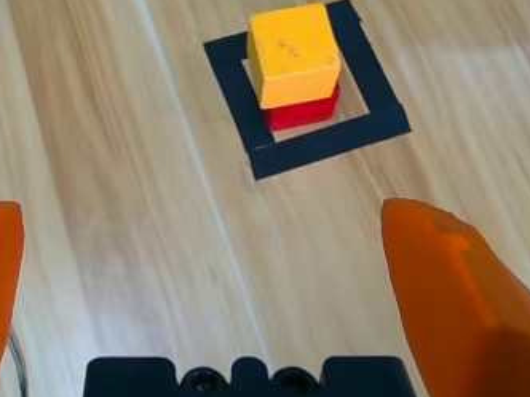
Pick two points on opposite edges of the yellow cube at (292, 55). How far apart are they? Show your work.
Actual span ~ 4.9 cm
Edges: (284, 10), (301, 101)
Apparent span = sqrt((301 - 284)**2 + (101 - 10)**2) = 93 px
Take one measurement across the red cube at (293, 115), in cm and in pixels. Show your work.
Actual span ~ 4.3 cm
Edges: (269, 125), (338, 100)
Apparent span = sqrt((338 - 269)**2 + (125 - 100)**2) = 73 px
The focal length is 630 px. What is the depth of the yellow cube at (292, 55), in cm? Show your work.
Distance = focal length * actual span / apparent span = 630 * 4.9 / 93 = 33.2 cm
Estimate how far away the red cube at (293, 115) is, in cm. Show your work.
Distance = focal length * actual span / apparent span = 630 * 4.3 / 73 = 37.1 cm
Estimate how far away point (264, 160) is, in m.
0.389
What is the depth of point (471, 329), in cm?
10.7
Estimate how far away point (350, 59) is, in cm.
40.5
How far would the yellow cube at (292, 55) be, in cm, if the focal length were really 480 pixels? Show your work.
Distance = focal length * actual span / apparent span = 480 * 4.9 / 93 = 25.3 cm
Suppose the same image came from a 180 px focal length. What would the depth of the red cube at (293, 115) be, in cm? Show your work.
Distance = focal length * actual span / apparent span = 180 * 4.3 / 73 = 10.6 cm
